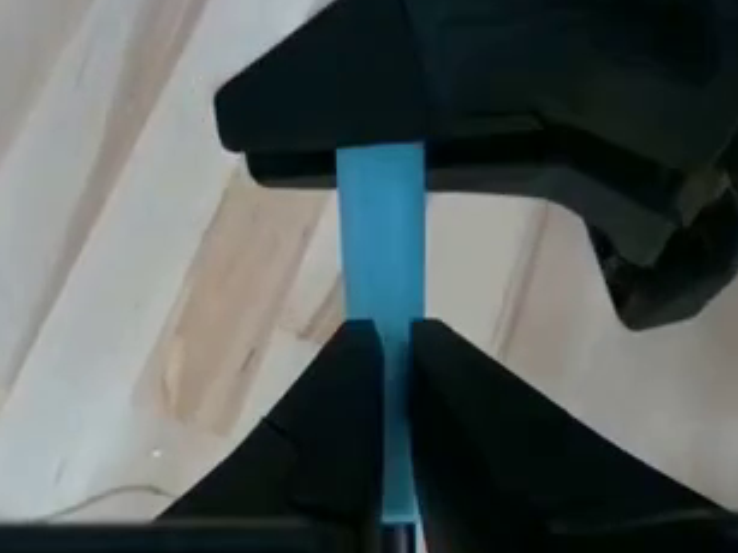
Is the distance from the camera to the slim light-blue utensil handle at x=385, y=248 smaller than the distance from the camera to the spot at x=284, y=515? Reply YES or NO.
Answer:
NO
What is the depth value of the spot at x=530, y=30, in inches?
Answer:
About 4.6 in from the camera.
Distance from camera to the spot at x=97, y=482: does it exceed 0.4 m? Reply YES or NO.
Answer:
NO
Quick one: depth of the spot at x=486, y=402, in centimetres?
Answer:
Estimated at 8.0 cm.
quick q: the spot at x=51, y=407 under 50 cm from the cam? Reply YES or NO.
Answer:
YES
